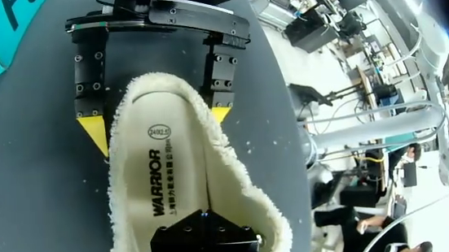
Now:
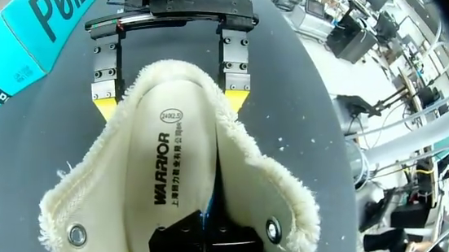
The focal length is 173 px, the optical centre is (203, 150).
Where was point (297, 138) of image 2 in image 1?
[261, 141]
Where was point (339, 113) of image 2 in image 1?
[292, 101]
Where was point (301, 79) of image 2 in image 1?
[268, 84]
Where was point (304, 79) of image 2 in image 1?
[270, 84]
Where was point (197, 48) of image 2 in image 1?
[173, 48]
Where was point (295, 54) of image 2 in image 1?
[264, 58]
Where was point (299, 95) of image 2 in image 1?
[265, 101]
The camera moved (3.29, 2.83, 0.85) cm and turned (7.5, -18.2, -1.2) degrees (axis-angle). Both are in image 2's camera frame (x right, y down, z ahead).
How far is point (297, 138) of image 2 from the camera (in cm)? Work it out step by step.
Same point in image 1: (261, 141)
Lens distortion: too large to triangulate
Estimated depth: about 16.0 cm
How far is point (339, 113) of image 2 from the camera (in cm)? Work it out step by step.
Same point in image 1: (292, 101)
Lens distortion: too large to triangulate
Estimated depth: about 68.2 cm
